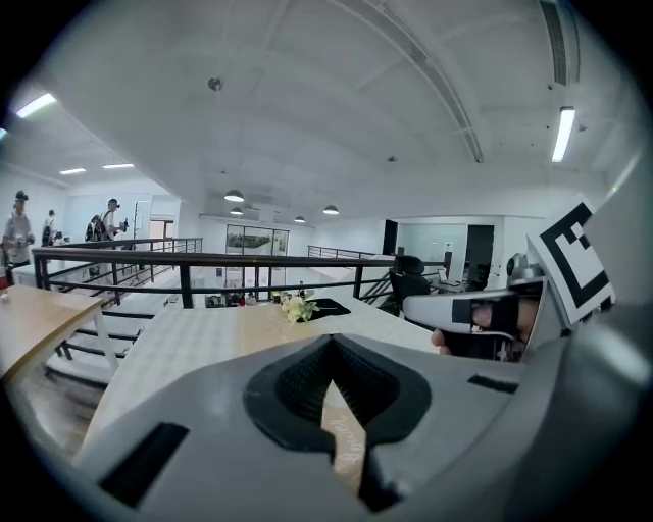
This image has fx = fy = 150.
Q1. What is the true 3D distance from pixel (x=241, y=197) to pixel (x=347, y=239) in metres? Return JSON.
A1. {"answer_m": 4.08}

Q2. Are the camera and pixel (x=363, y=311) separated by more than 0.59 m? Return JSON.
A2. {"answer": true}

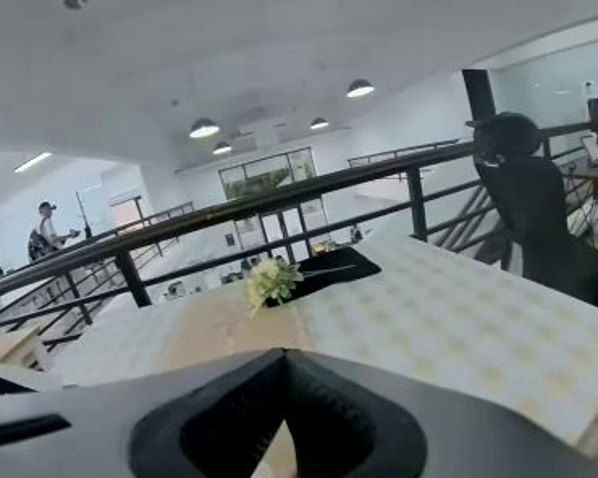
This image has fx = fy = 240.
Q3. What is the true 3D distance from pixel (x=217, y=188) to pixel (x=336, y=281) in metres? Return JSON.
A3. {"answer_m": 6.09}

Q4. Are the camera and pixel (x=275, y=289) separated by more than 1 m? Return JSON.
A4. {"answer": false}

